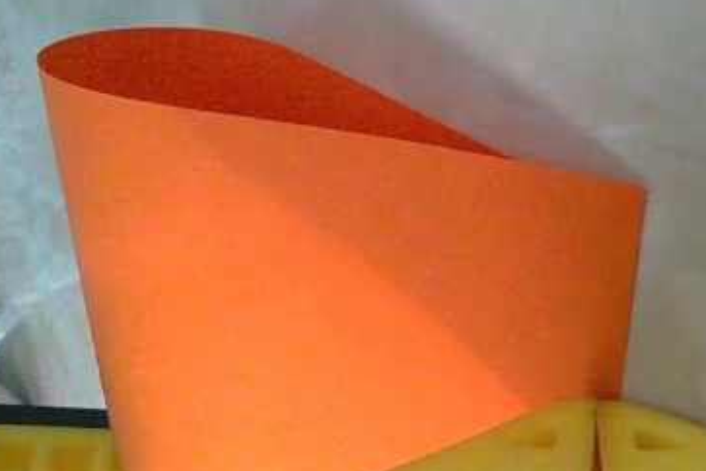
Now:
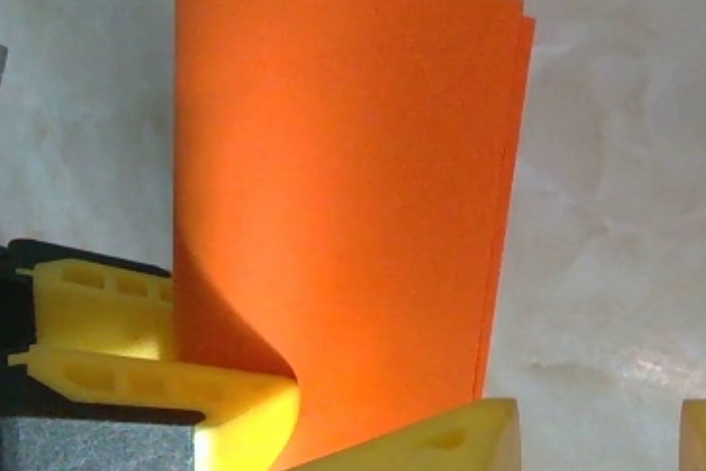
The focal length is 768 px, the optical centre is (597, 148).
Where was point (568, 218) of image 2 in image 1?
out of view
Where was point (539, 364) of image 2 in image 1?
out of view
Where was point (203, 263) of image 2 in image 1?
out of view
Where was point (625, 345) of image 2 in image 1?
out of view
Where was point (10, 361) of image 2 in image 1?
out of view
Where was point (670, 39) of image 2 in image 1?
out of view
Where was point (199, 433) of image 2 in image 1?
out of view
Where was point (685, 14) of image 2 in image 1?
out of view
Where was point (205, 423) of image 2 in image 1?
out of view
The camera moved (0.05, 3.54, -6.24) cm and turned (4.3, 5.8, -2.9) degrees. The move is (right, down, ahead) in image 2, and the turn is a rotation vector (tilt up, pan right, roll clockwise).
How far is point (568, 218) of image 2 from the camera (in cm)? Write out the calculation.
In image 1: out of view, so can't triangulate
Depth: about 15.1 cm
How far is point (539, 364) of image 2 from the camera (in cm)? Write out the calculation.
In image 1: out of view, so can't triangulate
Depth: about 16.2 cm
